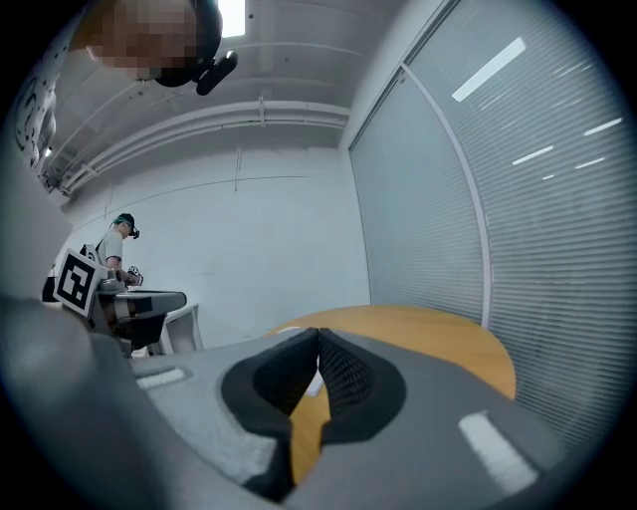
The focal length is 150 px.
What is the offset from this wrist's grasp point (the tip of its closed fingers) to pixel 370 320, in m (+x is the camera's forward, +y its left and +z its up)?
(0.630, -0.277, -0.290)

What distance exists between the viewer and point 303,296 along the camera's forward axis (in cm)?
164.2

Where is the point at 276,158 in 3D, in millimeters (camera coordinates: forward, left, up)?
(1751, 577, 1283)

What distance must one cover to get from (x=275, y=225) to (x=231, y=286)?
842 mm

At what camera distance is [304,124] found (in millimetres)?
1522

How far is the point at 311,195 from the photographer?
178.0 centimetres

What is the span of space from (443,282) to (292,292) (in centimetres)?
138.8

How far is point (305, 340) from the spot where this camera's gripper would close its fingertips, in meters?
0.012

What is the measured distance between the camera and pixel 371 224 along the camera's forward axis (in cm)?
141.3

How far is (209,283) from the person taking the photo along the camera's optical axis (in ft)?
4.765

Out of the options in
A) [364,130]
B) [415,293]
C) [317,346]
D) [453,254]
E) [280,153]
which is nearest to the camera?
[317,346]

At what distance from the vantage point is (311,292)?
1662mm

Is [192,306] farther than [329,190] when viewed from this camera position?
No

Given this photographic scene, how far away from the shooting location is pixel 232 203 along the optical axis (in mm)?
1581

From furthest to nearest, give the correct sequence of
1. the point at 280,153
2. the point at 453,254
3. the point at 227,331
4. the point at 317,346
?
the point at 280,153 > the point at 227,331 > the point at 453,254 > the point at 317,346

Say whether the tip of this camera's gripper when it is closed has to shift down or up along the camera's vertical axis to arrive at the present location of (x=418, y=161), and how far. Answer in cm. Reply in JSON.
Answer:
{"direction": "up", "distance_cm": 66.0}

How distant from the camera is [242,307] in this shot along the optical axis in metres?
1.506

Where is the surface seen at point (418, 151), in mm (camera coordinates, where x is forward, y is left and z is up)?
(754, -640, 671)

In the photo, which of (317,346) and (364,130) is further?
(364,130)

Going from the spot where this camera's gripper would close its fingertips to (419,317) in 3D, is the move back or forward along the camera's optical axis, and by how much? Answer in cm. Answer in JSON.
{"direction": "forward", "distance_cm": 54.6}

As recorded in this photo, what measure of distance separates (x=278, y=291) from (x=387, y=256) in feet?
3.839

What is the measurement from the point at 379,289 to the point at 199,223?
6.922 ft

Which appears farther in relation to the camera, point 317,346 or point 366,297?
point 366,297

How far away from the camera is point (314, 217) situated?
1.756 metres

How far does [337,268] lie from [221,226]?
56.91 inches

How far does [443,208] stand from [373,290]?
100.1 cm

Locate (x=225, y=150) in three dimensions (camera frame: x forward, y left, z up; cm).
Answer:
(160.8, 128.9, 143.2)
